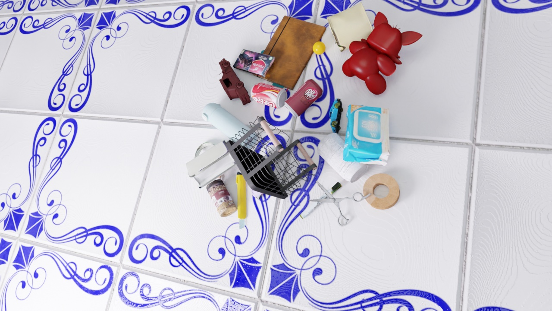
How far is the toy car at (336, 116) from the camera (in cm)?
115.6
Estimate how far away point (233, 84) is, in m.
1.278
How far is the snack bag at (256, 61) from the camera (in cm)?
131.8
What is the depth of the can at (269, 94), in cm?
124.8
